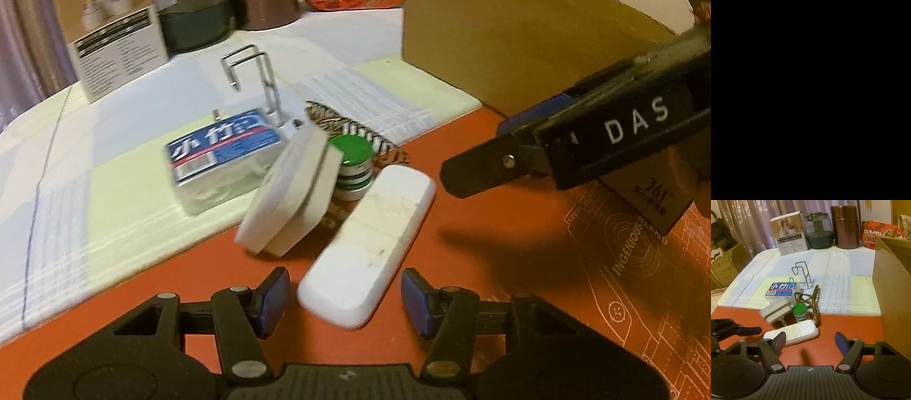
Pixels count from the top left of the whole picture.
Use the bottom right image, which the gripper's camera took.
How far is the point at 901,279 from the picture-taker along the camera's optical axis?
111 mm

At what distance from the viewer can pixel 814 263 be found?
39.2cm

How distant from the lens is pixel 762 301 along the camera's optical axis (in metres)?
0.307

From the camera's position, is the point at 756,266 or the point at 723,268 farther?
the point at 723,268

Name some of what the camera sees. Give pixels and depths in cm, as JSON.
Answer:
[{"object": "checked cloth", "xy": [841, 274], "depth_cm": 32.3}, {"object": "red mat", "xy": [841, 323], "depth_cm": 21.6}]

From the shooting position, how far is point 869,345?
8.4 cm

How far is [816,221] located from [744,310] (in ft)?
1.371

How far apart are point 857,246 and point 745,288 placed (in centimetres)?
48.7

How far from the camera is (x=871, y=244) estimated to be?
40.0 centimetres

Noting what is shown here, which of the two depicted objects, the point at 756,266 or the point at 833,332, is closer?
the point at 833,332

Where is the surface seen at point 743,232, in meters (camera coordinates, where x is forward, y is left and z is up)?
(1.265, 0.974, 1.003)

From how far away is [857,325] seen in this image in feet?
0.676

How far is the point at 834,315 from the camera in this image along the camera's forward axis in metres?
0.232

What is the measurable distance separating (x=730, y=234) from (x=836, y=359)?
6.845 ft

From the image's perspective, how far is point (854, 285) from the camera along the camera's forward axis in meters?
0.279

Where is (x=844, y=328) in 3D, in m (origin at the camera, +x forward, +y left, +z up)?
(0.207, -0.063, -0.054)

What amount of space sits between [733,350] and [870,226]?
1.788 feet

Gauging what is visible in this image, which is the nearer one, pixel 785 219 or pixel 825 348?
pixel 825 348
